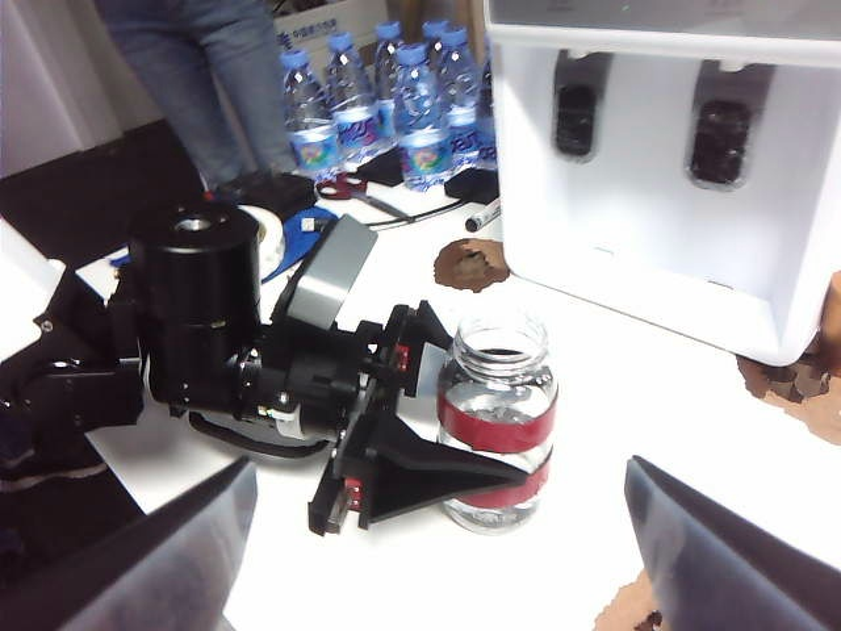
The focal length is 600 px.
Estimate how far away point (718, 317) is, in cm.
46.6
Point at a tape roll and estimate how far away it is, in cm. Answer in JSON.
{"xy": [270, 237], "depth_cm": 62.9}
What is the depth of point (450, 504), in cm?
36.0
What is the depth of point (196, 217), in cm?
30.4
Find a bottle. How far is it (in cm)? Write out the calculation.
Pixel: (313, 137)
Edges: (287, 121), (328, 109)
Size in the image = √((328 - 287)² + (121 - 109)²) = 43 px
Physical size ≈ 5.7 cm
Distance = focal length × physical size / size in the image = 600 × 5.7 / 43 = 79.5 cm
